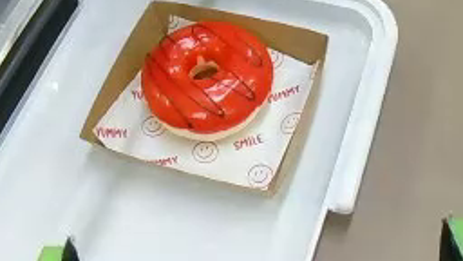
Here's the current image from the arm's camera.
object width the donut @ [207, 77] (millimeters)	92
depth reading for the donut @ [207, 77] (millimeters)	470
